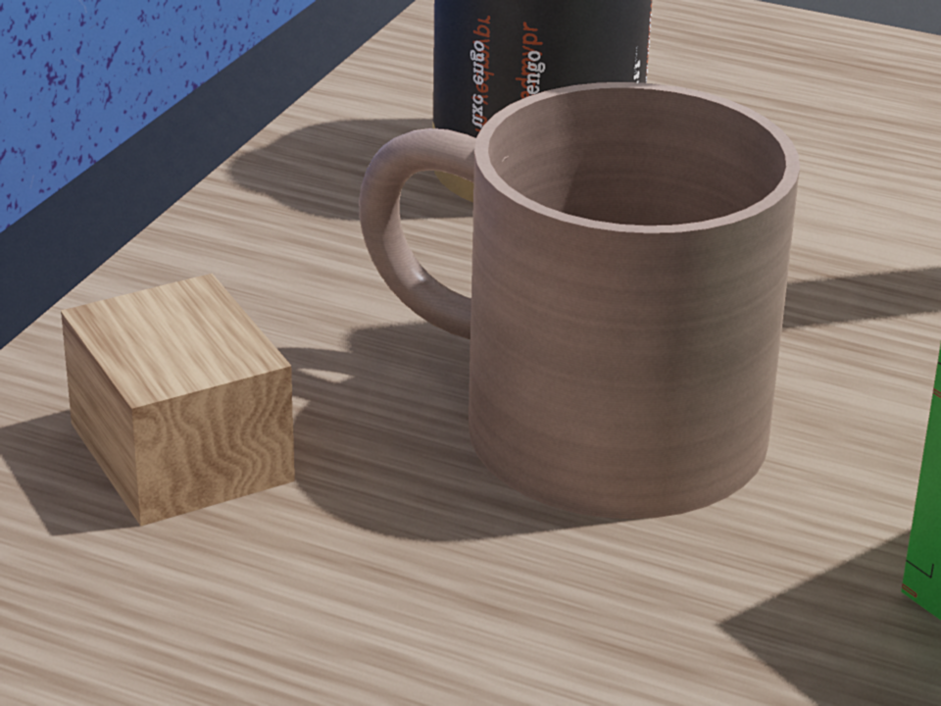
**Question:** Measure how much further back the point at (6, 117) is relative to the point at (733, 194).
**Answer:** 0.434 metres.

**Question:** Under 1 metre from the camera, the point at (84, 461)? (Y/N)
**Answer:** Y.

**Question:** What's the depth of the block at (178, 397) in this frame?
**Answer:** 0.492 metres.

